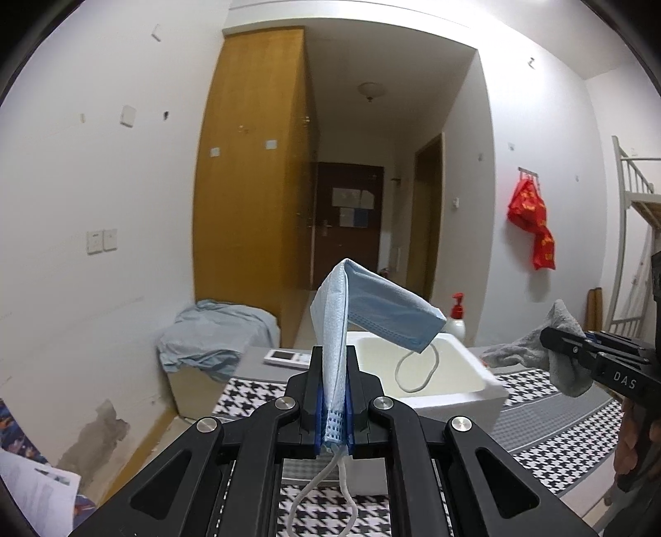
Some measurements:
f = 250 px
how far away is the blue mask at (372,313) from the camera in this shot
roughly 0.15 metres
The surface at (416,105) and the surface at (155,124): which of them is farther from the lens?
the surface at (416,105)
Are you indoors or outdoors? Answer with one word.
Indoors
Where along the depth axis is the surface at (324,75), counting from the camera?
roughly 1.83 metres
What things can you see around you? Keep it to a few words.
Face mask, white basin, pump bottle, grey cloth, wardrobe, red bags, bunk bed
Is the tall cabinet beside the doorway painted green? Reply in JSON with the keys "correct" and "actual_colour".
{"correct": false, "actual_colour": "yellowish-brown"}
